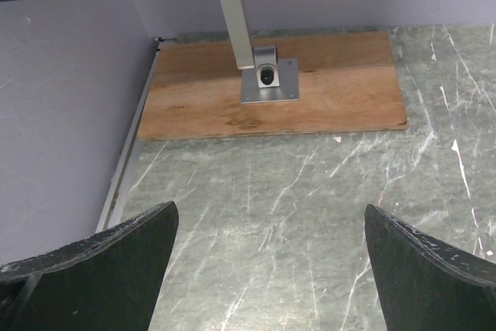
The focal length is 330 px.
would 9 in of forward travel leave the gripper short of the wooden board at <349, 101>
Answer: Yes.
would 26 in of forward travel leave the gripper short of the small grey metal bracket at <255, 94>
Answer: No.
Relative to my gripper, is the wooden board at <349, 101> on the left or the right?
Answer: Right, that's it.
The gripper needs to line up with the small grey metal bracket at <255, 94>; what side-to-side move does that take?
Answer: Around 1.7 in left.
